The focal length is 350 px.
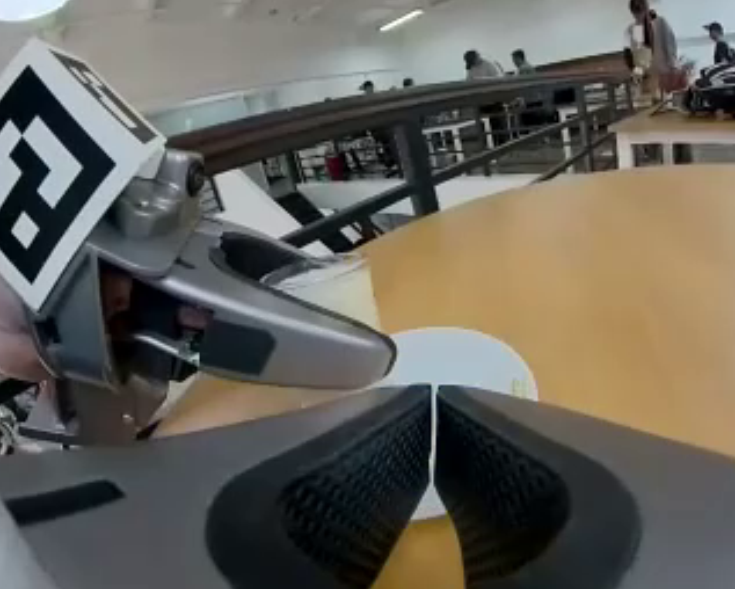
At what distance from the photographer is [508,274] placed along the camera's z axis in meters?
0.351

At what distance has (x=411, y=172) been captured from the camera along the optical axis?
2.653 ft

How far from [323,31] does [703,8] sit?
21.379ft

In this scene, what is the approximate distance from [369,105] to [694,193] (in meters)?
0.634

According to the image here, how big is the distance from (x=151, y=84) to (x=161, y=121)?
0.634 m

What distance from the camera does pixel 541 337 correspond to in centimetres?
25.3

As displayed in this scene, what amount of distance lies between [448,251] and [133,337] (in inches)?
14.98

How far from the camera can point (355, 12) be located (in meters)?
5.115

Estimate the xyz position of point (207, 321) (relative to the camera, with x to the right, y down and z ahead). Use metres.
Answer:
(-0.059, 0.011, 0.130)

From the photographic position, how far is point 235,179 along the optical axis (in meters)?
5.116

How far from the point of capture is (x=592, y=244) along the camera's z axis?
1.136ft

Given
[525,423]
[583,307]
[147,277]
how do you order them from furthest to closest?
[583,307]
[147,277]
[525,423]

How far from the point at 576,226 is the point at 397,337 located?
0.970ft

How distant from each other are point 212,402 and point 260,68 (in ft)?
22.872

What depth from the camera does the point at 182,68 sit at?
16.373 ft

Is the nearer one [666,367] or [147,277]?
[147,277]

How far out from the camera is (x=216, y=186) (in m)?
5.970

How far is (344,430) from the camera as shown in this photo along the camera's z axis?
0.087m

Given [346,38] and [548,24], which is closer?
[548,24]

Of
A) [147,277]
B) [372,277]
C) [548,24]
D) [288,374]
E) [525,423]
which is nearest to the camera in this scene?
[525,423]

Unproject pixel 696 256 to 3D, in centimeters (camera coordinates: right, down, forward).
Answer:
(32.2, -2.3, 25.5)

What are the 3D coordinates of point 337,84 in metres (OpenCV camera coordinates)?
(-0.687, -3.828, 5.834)

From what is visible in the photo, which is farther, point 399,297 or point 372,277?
point 372,277
